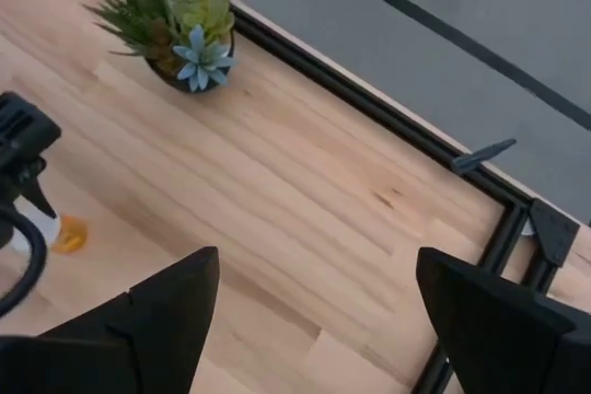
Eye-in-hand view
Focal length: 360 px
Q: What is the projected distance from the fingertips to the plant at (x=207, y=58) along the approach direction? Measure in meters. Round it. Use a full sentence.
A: Moving straight along its axis, the tool tip reaches the level of the plant at (x=207, y=58) after 0.29 m.
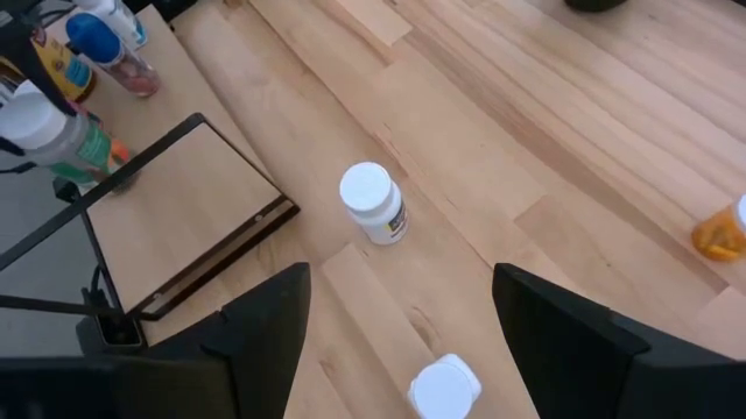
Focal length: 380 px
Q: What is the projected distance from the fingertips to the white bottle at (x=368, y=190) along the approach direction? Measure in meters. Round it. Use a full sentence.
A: Moving straight along its axis, the tool tip reaches the level of the white bottle at (x=368, y=190) after 0.20 m.
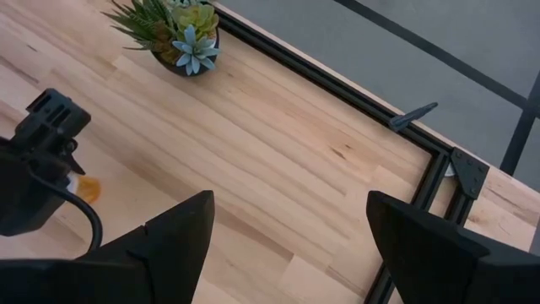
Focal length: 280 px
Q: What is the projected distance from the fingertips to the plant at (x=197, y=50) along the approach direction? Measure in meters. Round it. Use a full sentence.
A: Moving straight along its axis, the tool tip reaches the level of the plant at (x=197, y=50) after 0.30 m.
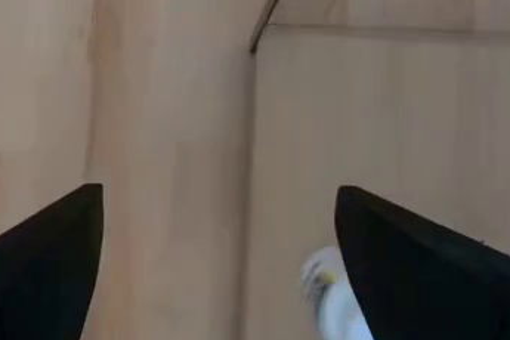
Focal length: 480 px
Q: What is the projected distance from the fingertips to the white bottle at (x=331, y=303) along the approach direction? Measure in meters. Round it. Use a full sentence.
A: Moving straight along its axis, the tool tip reaches the level of the white bottle at (x=331, y=303) after 0.10 m.
